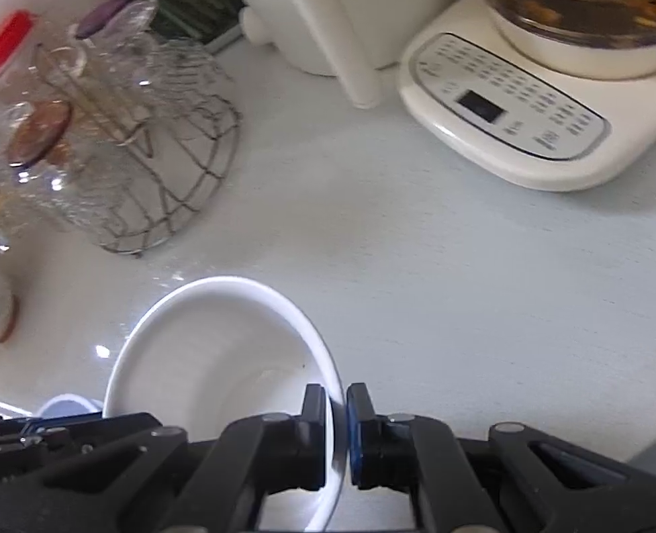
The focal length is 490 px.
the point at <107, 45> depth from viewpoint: 31.6 centimeters
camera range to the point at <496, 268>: 26.9 centimeters
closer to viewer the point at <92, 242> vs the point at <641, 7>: the point at <641, 7>
